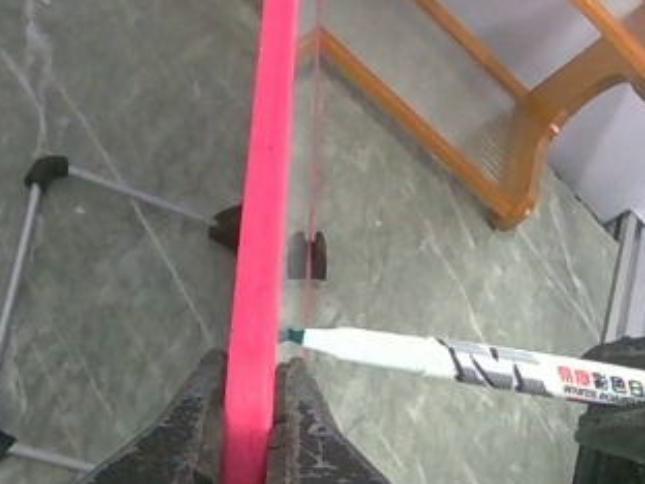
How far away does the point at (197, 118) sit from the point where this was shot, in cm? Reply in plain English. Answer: The point at (197, 118) is at a depth of 53.2 cm.
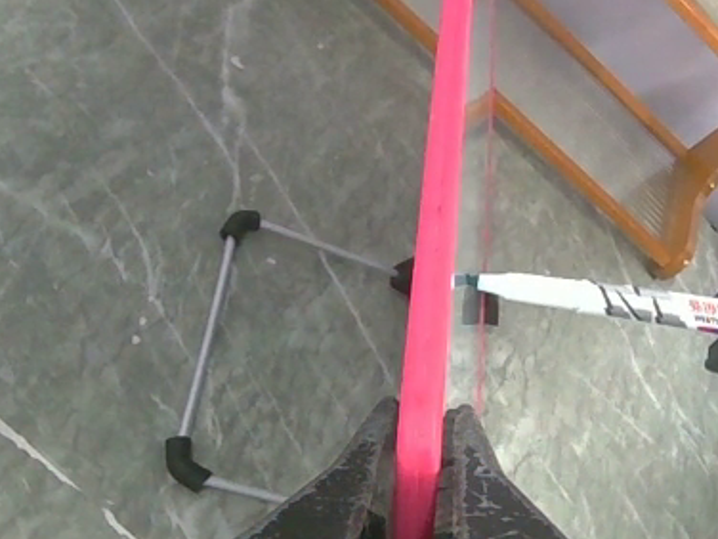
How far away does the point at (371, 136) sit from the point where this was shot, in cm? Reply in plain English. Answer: The point at (371, 136) is at a depth of 54.9 cm.
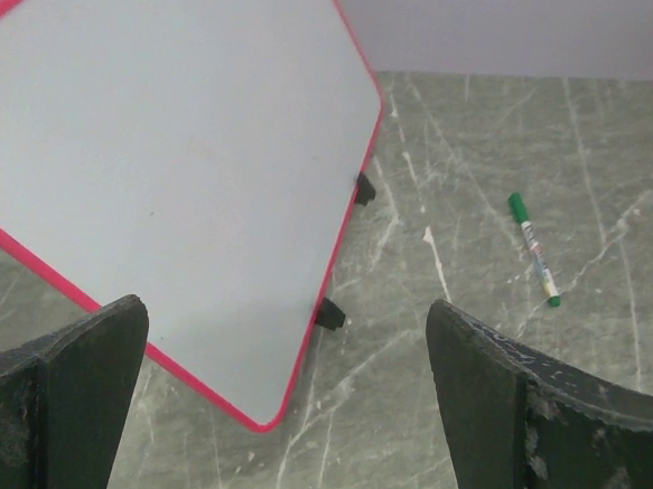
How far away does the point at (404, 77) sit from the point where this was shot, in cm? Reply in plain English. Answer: The point at (404, 77) is at a depth of 67.6 cm.
